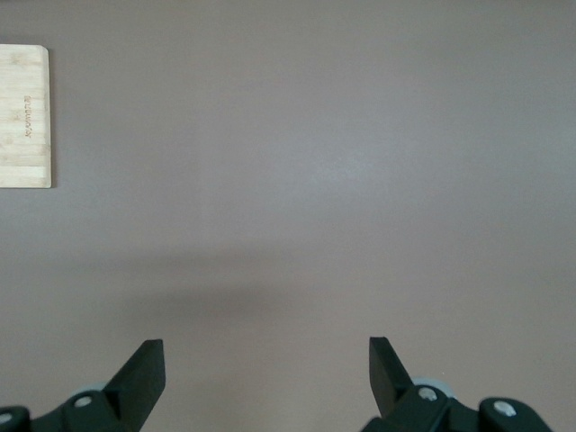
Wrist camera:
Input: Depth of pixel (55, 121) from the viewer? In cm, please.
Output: 59.4
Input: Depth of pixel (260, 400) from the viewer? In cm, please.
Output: 61.9
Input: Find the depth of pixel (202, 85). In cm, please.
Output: 59.7
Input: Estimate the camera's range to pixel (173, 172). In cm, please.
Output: 60.2
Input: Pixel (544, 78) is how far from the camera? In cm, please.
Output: 60.7
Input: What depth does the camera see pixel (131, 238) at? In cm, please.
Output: 60.4
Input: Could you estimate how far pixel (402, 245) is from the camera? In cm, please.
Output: 61.4
